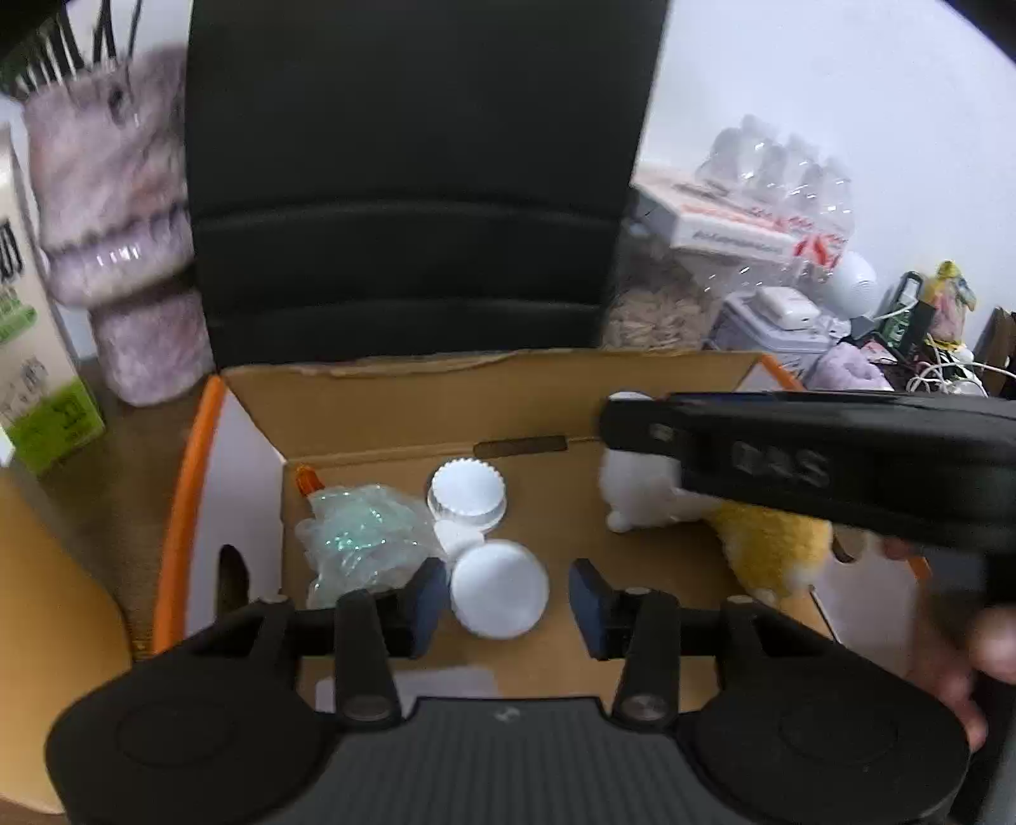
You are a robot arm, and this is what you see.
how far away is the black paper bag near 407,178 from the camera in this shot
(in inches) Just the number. 8.5
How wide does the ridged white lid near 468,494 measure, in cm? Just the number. 4.0
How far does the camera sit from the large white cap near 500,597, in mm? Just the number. 197
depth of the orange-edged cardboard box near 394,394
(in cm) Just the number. 23.1
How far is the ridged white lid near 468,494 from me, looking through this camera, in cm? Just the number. 23.5
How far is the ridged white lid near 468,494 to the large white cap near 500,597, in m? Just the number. 0.059
